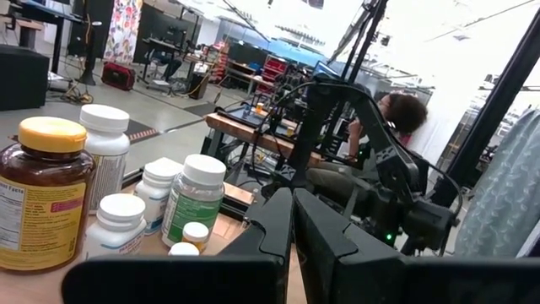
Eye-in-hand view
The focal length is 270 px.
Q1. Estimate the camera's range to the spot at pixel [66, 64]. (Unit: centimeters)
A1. ~446.2 cm.

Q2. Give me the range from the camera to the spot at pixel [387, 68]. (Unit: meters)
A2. ~5.027 m.

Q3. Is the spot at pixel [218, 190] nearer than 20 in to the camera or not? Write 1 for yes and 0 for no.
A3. 1

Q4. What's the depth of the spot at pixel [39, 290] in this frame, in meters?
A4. ~0.242 m.

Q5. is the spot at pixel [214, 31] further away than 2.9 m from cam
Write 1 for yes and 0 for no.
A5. 1

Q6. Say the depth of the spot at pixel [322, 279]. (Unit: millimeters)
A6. ~68 mm.

